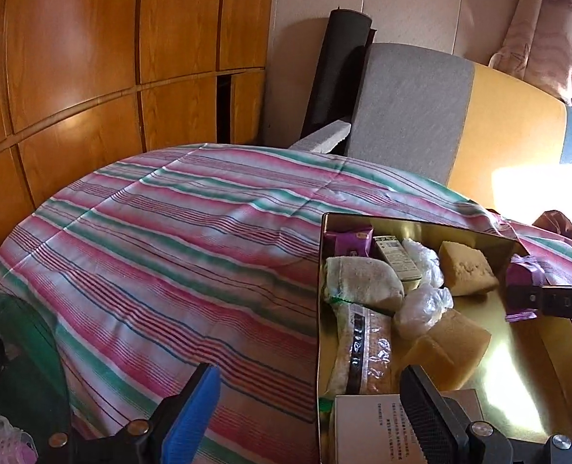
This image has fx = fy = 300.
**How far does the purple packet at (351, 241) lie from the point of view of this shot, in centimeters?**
32.1

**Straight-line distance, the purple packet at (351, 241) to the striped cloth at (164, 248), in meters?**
0.227

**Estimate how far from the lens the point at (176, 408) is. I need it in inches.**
3.0

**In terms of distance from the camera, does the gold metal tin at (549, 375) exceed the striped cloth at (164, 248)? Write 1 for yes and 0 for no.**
0

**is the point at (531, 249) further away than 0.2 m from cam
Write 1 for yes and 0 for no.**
1

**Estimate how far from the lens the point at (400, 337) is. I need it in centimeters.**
23.3

